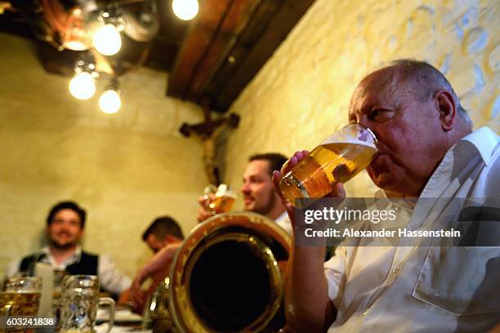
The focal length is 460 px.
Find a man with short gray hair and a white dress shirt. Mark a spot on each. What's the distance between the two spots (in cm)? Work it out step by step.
Man with short gray hair: at (418, 175), depth ≈ 104.3 cm
White dress shirt: at (103, 270), depth ≈ 251.6 cm
Offset across the image ≈ 130.0 cm
Depth offset = 251.6 − 104.3 = 147.3 cm
Distance = √(offset across the image² + depth offset²) = √(130.0² + 147.3²) = 196.5 cm
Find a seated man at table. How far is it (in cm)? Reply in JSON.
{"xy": [252, 203], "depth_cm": 174.6}
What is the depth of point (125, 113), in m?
2.93
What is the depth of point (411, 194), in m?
1.08
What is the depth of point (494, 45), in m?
1.18
